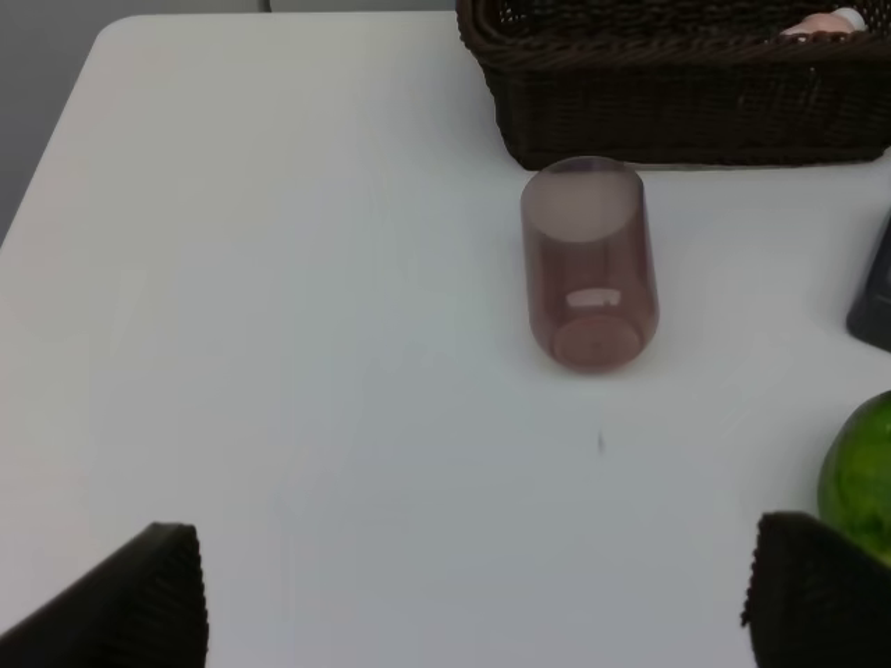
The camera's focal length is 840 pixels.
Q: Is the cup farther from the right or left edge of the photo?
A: left
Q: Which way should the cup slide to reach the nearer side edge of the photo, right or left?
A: right
